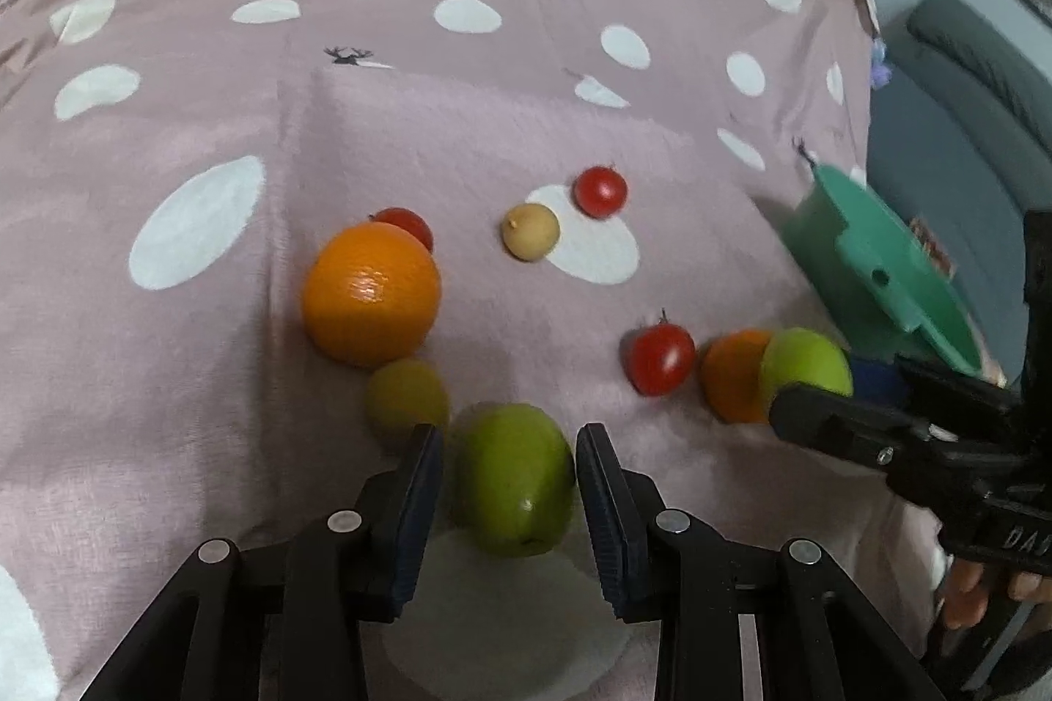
Rejecting the object shown lower in the frame, which of the big orange at x=373, y=286 or the green apple at x=516, y=468 would be chosen? -> the big orange
Suppose the camera were aimed squarely at the red tomato at x=601, y=190. Which way, right or left, should it pan to center the big orange at x=373, y=286? -> left
Suppose the big orange at x=373, y=286 got nudged directly toward the red tomato at x=601, y=190. Would it move to the right or left in the image? -> right
If the green apple at x=516, y=468 were perfectly sharp in this shot, would any blur on the red tomato at x=601, y=190 come from it being behind the focus or in front of the focus? -> behind the focus
